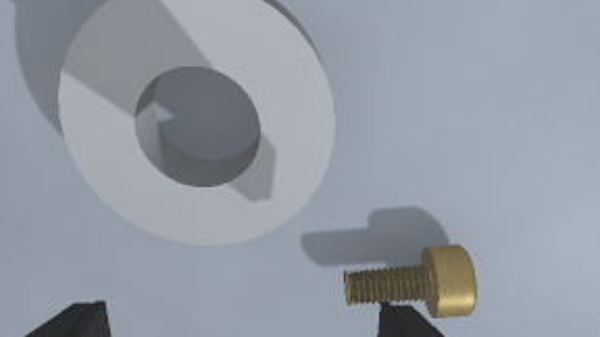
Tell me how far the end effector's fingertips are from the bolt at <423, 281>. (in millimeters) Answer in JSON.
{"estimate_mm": 66}
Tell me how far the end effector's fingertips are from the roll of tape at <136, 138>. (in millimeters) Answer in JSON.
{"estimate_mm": 56}
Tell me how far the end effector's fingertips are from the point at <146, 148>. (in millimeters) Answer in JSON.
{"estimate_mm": 55}
